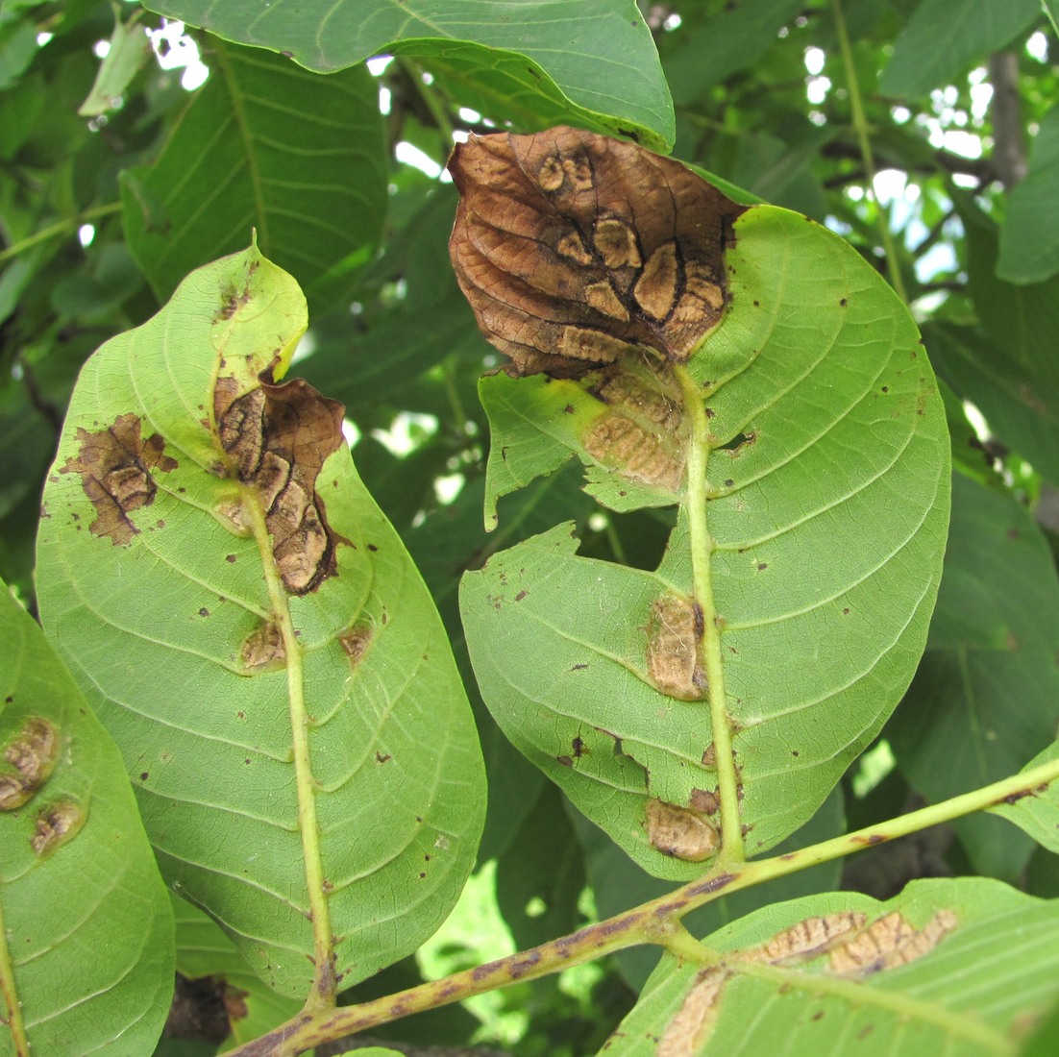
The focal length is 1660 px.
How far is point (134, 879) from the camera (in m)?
0.225
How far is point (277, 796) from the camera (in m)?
0.234
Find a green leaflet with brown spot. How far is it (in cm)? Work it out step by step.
Location: (256, 633)
Opposite edges: (155, 321), (366, 972)
Size in pixels = √((366 − 155)² + (972 − 321)²) = 684 px
Physical size ≈ 9.8 cm
Distance from the camera = focal length × physical size ÷ size in pixels = 1660 × 9.8 ÷ 684 = 23.8 cm
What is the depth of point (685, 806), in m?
0.238
